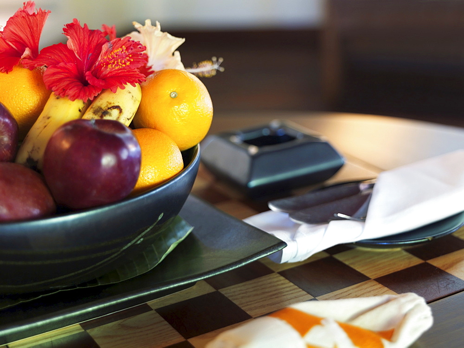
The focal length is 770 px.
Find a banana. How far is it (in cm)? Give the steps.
Position in the image: (47, 128)
Endpoints: (20, 162), (75, 99)
Size in pixels = √((75 - 20)² + (162 - 99)²) = 84 px
Physical size ≈ 6.4 cm
Distance from the camera = focal length · physical size / size in pixels = 770 · 6.4 / 84 = 58.7 cm
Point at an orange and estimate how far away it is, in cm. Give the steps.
Position in the image: (175, 107)
Endpoints: (146, 79), (205, 135)
Size in pixels = √((205 - 146)² + (135 - 79)²) = 81 px
Physical size ≈ 6.6 cm
Distance from the camera = focal length · physical size / size in pixels = 770 · 6.6 / 81 = 62.7 cm
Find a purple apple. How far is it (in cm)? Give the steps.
Position in the image: (91, 162)
Endpoints: (45, 178), (139, 147)
Size in pixels = √((139 - 45)² + (178 - 147)²) = 99 px
Physical size ≈ 6.9 cm
Distance from the camera = focal length · physical size / size in pixels = 770 · 6.9 / 99 = 53.7 cm
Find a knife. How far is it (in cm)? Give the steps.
Position in the image: (320, 196)
Endpoints: (269, 208), (373, 184)
Size in pixels = √((373 - 269)² + (208 - 184)²) = 107 px
Physical size ≈ 10.5 cm
Distance from the camera = focal length · physical size / size in pixels = 770 · 10.5 / 107 = 75.6 cm
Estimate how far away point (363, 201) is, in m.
0.730
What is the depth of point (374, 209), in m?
0.686
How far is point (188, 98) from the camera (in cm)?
63.2
